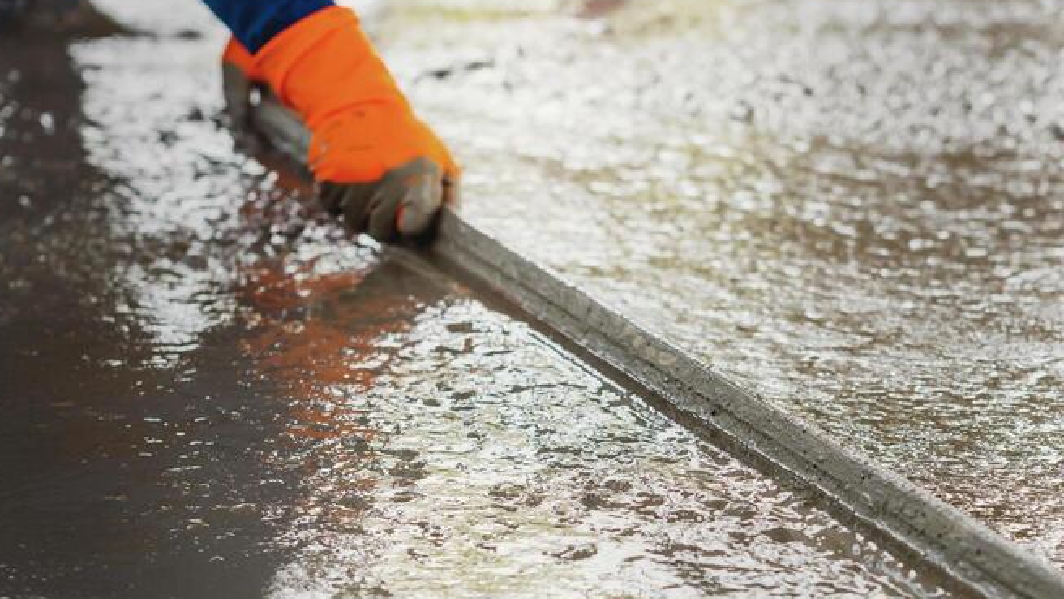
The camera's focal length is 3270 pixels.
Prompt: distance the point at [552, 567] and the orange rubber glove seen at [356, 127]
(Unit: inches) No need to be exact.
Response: 29 in

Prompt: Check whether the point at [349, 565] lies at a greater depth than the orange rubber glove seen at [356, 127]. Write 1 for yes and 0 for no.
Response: 0

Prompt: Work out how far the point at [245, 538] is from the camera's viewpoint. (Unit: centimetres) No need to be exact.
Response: The point at [245, 538] sits about 266 cm away.

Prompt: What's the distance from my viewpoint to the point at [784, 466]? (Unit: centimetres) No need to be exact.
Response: About 277 cm from the camera.

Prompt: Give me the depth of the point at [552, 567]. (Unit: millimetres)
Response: Close to 2607 mm.

